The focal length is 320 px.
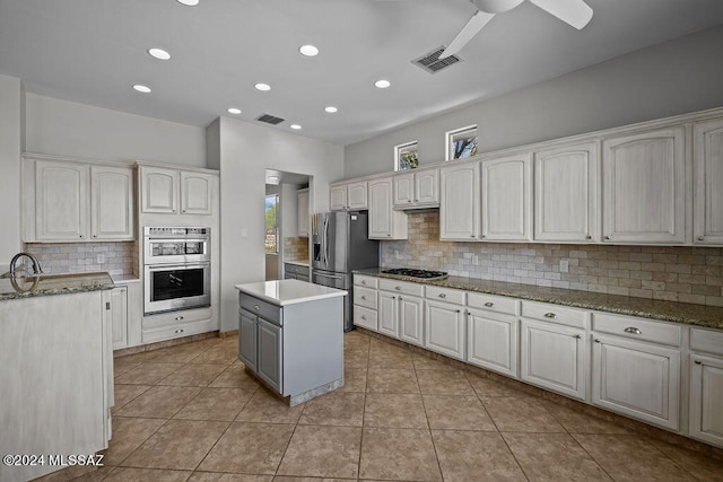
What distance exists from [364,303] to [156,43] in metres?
3.59

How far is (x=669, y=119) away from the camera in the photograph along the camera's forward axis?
2.32 m

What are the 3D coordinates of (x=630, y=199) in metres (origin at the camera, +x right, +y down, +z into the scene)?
(2.12, -0.33, 2.51)

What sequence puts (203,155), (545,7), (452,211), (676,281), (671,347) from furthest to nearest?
(203,155)
(452,211)
(676,281)
(671,347)
(545,7)

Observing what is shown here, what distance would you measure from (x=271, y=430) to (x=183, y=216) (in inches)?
118

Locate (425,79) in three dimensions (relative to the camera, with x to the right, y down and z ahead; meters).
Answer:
(0.65, -1.66, 3.27)

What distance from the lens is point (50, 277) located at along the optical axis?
2424 mm

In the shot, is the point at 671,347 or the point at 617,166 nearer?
the point at 671,347

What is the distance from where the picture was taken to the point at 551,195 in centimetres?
295

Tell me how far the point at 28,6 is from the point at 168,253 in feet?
8.43

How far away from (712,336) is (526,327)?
3.68 feet

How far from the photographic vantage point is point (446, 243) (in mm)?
4223

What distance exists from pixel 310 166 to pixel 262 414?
12.7 ft

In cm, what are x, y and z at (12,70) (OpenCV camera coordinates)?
(-340, -166, 311)

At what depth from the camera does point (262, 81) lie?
132 inches

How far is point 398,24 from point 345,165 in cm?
347

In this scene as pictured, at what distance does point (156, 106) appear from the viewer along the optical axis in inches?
158

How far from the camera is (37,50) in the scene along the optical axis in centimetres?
276

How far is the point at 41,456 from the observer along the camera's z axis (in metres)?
1.77

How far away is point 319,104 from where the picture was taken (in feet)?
13.0

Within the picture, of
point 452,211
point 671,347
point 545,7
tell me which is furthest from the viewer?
point 452,211

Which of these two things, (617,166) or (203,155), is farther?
(203,155)

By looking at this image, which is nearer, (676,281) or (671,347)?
(671,347)
